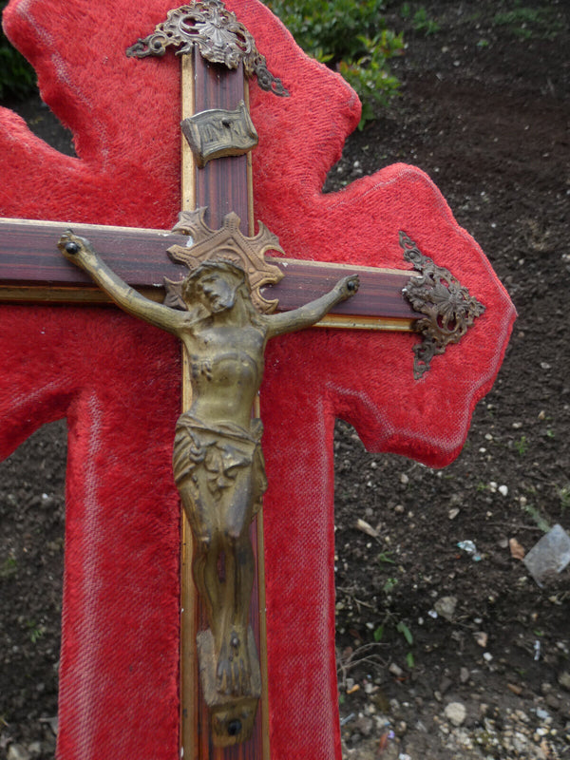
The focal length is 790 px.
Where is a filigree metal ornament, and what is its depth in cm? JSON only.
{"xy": [436, 306], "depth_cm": 32.8}
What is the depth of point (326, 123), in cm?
34.1
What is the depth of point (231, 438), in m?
0.239
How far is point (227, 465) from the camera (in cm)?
23.2
